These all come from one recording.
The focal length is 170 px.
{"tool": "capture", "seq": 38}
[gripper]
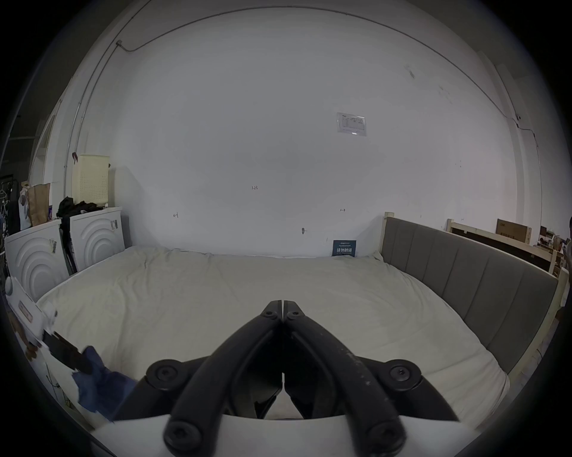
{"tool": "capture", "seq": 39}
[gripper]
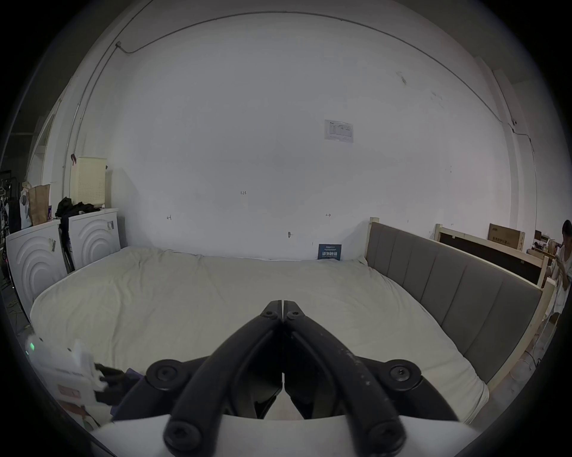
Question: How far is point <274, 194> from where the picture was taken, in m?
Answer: Approximately 1.161 m

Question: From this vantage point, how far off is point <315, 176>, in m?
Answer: Approximately 1.144 m

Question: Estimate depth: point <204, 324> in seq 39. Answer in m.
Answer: Approximately 0.479 m

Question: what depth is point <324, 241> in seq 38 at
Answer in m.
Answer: Approximately 1.176 m

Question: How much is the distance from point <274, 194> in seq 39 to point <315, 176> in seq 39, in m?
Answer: Approximately 0.312 m

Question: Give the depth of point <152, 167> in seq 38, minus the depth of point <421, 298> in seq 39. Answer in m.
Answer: 0.537 m

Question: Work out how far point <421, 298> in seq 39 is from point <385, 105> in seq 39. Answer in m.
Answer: Approximately 1.481 m

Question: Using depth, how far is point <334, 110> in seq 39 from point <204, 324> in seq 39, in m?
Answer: Approximately 1.503 m

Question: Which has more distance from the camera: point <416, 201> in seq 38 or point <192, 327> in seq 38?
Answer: Point <416, 201> in seq 38

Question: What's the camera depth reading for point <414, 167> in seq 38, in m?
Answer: Approximately 1.062 m

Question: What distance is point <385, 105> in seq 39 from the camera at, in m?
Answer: Approximately 1.030 m

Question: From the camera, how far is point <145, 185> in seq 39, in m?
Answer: Approximately 1.110 m

